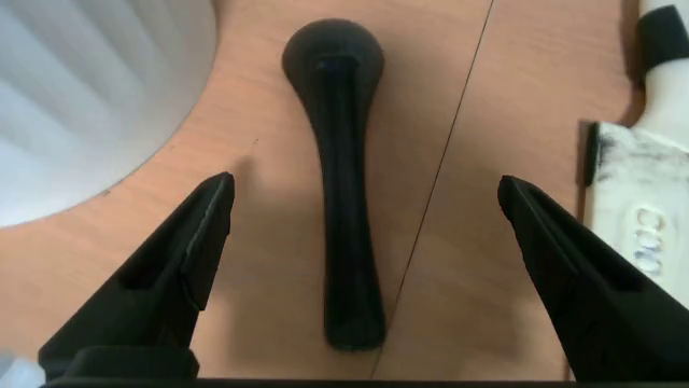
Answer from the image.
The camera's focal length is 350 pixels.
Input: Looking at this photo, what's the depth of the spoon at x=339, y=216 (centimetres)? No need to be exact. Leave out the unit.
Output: 13
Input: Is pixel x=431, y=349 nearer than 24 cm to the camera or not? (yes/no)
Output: yes
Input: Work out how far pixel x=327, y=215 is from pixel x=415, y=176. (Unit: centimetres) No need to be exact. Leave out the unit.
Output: 5
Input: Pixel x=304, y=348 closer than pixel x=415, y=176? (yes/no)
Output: yes
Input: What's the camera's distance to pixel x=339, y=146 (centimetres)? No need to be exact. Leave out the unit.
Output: 14
